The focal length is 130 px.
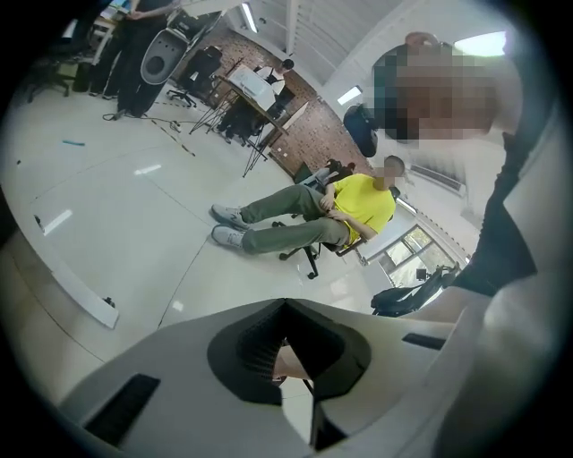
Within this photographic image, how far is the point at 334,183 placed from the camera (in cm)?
118.8

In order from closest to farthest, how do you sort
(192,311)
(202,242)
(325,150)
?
(192,311) → (202,242) → (325,150)

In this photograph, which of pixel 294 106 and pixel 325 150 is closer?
pixel 294 106

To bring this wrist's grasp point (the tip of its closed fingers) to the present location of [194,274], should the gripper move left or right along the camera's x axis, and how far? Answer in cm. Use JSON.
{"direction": "left", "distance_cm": 42.2}

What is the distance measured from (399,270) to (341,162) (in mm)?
4305

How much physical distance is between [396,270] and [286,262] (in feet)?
16.11

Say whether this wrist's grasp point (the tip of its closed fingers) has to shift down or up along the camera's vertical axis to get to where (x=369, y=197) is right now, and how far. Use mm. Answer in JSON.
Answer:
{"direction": "up", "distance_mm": 311}

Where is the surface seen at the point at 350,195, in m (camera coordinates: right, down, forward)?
(0.547, -0.284, 1.074)

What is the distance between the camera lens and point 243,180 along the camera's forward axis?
1.54 metres

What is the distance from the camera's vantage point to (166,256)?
0.47m

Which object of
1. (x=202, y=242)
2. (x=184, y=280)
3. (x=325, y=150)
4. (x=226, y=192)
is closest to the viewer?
(x=184, y=280)

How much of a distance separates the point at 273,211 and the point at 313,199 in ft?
0.99

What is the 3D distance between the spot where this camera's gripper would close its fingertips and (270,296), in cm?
76.1

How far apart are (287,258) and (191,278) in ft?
2.64

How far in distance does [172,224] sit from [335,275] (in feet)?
6.37

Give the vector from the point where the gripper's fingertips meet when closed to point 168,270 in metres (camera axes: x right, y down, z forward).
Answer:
(-0.499, 0.122, 0.340)

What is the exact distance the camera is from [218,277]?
0.61 meters

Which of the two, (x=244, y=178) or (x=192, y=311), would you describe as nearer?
(x=192, y=311)

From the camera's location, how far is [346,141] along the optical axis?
3.83m

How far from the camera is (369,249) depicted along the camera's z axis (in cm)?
495.9

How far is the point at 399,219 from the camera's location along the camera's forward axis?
447.4 centimetres

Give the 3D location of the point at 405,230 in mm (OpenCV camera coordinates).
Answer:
(4535, 62, 4201)

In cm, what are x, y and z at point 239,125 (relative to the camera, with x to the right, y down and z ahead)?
(-86.4, -191.6, 208.5)

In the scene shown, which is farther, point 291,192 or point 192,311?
point 291,192

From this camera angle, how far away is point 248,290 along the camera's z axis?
69.0 cm

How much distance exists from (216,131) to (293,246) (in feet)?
8.16

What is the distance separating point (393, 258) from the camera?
4.17 metres
